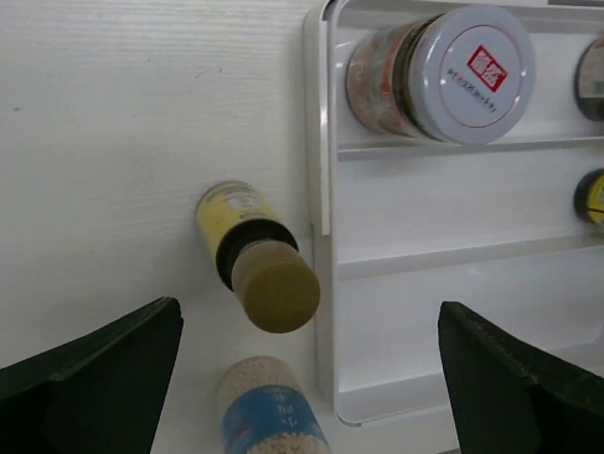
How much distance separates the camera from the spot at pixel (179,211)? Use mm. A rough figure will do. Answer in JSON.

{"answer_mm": 302}

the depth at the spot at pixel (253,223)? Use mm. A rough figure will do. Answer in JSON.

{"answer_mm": 210}

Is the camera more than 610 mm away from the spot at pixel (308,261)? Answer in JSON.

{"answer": false}

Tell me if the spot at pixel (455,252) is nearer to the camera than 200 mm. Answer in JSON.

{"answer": false}

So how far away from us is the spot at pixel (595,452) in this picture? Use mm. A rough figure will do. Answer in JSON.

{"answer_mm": 58}

